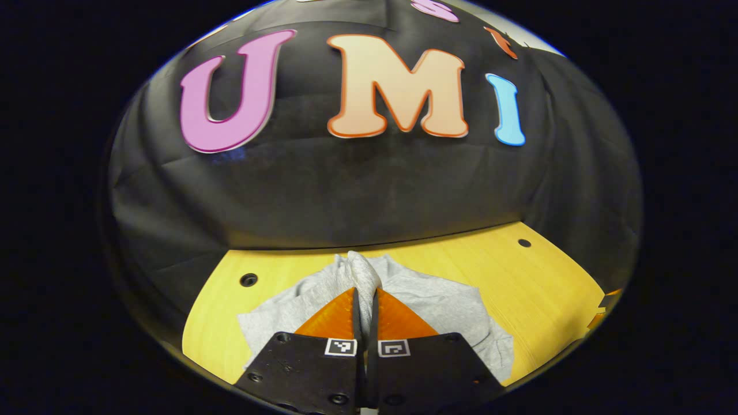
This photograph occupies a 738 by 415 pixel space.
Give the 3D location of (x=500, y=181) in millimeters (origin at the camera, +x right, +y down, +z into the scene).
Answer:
(411, -103, 463)

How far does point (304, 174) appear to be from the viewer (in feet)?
1.190

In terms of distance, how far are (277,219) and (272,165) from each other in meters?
0.148

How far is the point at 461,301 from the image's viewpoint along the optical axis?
11.02 inches

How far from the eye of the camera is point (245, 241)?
0.420 metres

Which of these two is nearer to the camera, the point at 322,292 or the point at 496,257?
the point at 322,292

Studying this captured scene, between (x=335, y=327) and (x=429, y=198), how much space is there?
0.438 m

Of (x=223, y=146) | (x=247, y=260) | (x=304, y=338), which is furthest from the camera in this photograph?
(x=247, y=260)

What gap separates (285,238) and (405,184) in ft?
1.121

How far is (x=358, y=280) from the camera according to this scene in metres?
0.135

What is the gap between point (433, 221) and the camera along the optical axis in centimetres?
50.0

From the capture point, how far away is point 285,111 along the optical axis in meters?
0.282

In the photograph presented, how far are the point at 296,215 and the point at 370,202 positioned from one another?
0.180 meters

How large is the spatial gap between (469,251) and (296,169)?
50.5 centimetres

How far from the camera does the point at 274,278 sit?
0.368 metres

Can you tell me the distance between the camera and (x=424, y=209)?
1.573ft

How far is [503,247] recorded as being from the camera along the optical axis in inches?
18.04

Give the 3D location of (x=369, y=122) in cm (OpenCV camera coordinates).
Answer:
(0.1, -20.3, 33.6)

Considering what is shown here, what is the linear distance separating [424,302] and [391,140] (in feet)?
1.239

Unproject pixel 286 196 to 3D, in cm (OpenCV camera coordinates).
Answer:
(-18.1, -3.5, 37.8)

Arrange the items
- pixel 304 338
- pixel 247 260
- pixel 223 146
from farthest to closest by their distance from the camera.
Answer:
pixel 247 260
pixel 223 146
pixel 304 338

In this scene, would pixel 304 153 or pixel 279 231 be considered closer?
pixel 304 153
